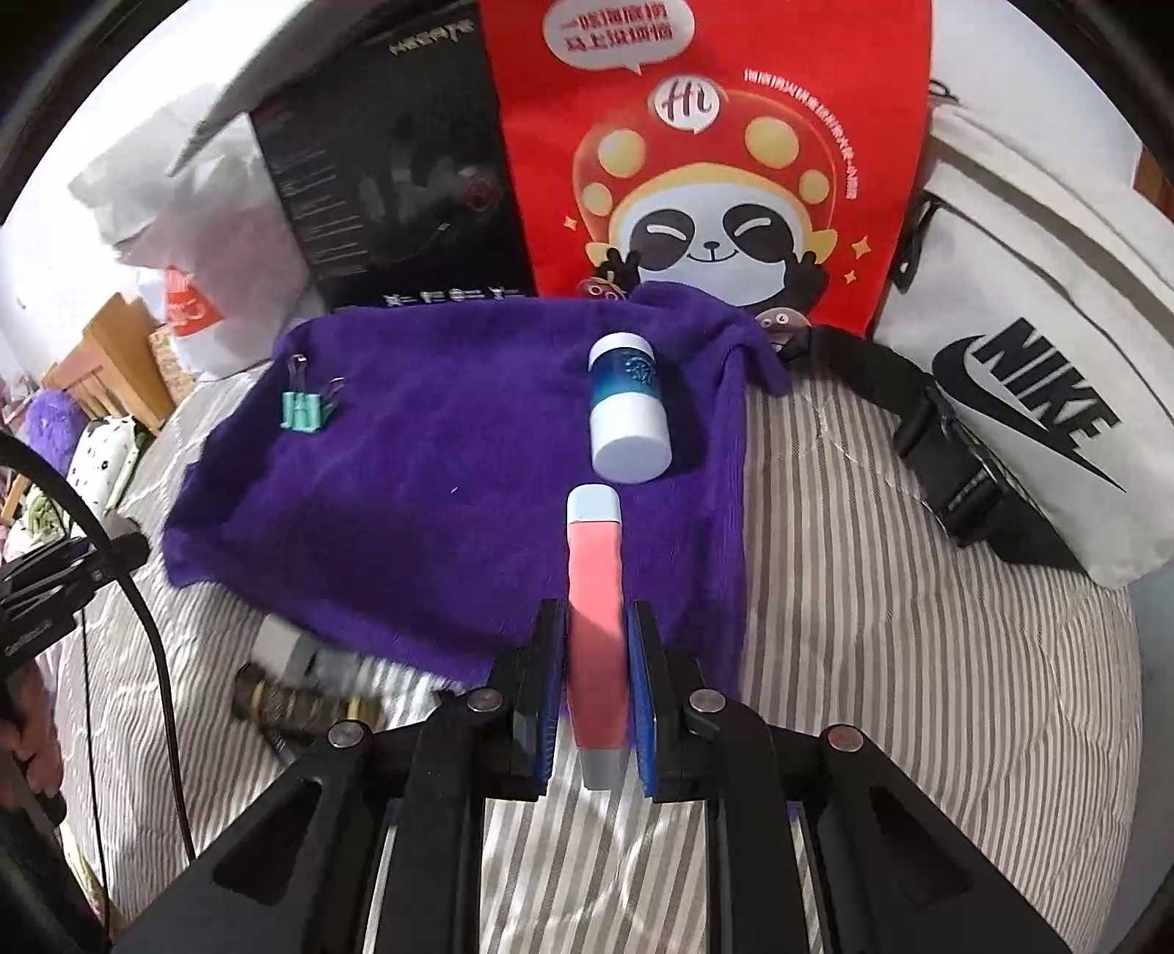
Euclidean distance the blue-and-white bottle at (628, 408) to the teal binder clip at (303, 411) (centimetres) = 22.8
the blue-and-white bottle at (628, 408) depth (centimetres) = 19.8
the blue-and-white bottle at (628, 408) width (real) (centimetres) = 3.4
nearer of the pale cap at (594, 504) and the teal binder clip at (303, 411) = pale cap
